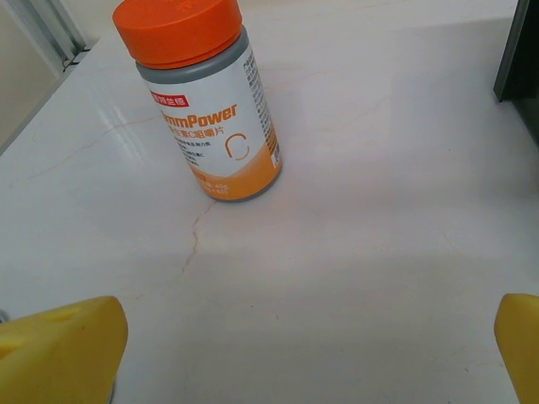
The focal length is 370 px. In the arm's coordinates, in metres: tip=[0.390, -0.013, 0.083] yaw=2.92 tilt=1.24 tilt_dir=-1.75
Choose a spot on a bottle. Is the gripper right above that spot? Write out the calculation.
Bottle: at (210, 107)
Going straight down, the gripper lands at: (331, 394)
Gap right in the image ≈ -0.044 m
Gap up in the image ≈ 0.098 m
Image right, in the arm's axes = (cos(yaw), sin(yaw)) = (cos(2.92), sin(2.92)) = (-0.976, 0.220)
Image up, in the arm's axes = (-sin(yaw), cos(yaw)) = (-0.220, -0.976)
Move = gap right × image right + gap up × image up = -0.044 × (-0.976, 0.220) + 0.098 × (-0.220, -0.976) = (0.021, -0.105) m
Goal = tip + move = (0.390, -0.013) + (0.021, -0.105) = (0.411, -0.118) m
Distance to move = √(0.021² + (-0.105)²) = 0.107 m
Lined up (within 0.02 m)? 0.107 ≥ 0.02, so no
